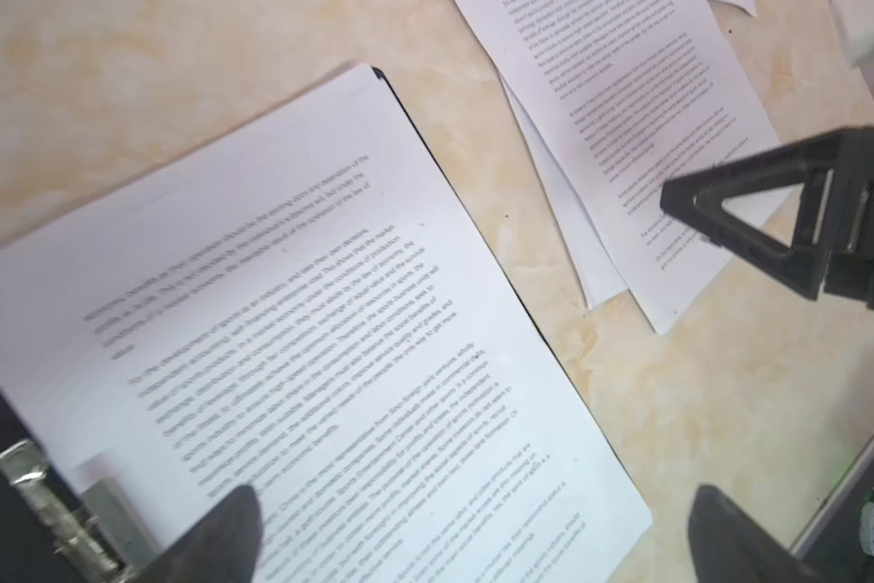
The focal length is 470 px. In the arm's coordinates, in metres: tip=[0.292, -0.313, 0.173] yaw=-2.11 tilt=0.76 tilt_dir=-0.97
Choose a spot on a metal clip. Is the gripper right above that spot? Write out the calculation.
Metal clip: at (60, 523)
Spot straight below the gripper: (352, 418)
Gap right in the image ≈ -0.116 m
Gap up in the image ≈ -0.032 m
Image right, in the arm's axes = (cos(yaw), sin(yaw)) = (cos(-2.11), sin(-2.11)) = (-0.513, -0.858)
Image up, in the arm's axes = (-sin(yaw), cos(yaw)) = (0.858, -0.513)
Move = gap right × image right + gap up × image up = -0.116 × (-0.513, -0.858) + (-0.032) × (0.858, -0.513) = (0.032, 0.116) m
New position = tip + move = (0.292, -0.313) + (0.032, 0.116) = (0.324, -0.197) m
Distance to move = √(0.032² + 0.116²) = 0.120 m
Lined up (within 0.02 m)? 0.120 ≥ 0.02, so no
